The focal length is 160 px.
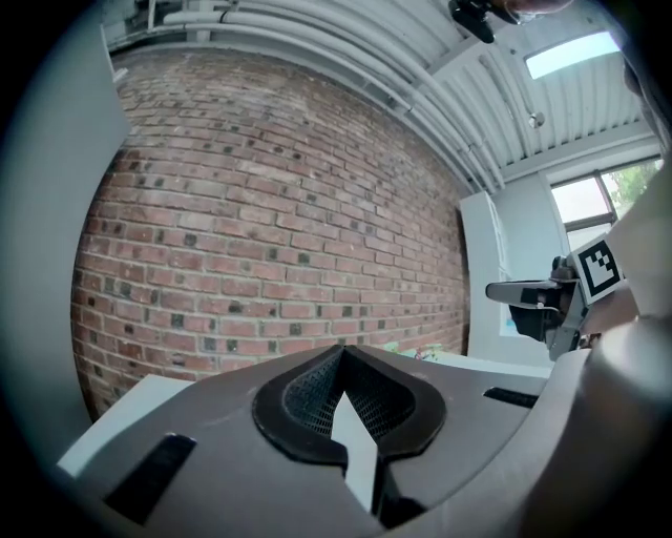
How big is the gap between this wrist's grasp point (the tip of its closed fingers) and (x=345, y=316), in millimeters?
490

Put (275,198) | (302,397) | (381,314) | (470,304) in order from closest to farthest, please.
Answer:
(302,397), (275,198), (381,314), (470,304)

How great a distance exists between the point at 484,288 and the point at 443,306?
42.6 centimetres

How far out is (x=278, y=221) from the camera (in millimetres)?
502

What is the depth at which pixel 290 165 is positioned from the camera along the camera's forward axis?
1.764 ft

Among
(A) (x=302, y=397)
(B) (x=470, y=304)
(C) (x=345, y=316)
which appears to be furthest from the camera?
(B) (x=470, y=304)

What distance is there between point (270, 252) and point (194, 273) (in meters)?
0.24

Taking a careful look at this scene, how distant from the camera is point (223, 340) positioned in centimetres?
37.9

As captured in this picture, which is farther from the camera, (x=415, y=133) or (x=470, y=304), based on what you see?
(x=415, y=133)

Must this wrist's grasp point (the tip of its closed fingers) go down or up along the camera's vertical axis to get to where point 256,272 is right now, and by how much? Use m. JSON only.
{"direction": "up", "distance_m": 0.041}

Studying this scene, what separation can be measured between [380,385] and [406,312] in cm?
76.5

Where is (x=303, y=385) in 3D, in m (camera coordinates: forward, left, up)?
(0.066, 0.017, -0.056)

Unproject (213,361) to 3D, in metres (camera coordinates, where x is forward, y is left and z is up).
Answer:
(0.353, 0.369, -0.274)

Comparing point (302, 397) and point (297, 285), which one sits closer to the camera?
point (302, 397)

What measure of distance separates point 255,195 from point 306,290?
363 millimetres

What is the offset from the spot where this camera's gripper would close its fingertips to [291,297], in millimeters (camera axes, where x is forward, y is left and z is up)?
(387, 164, -41)

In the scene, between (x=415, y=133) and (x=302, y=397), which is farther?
(x=415, y=133)

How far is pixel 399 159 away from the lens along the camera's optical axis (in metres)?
0.90

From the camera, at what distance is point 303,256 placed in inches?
20.99

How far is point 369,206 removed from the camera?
0.70 metres

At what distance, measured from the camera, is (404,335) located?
0.72m

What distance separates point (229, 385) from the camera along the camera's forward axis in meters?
0.05

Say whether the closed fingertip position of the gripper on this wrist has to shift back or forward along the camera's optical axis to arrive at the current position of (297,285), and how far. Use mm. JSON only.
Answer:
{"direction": "forward", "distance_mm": 402}

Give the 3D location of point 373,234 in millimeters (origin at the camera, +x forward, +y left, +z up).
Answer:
(696, -150, 152)

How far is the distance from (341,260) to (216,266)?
0.42 meters

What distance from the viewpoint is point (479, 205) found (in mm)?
1020

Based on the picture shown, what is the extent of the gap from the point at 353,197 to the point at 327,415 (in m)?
0.72
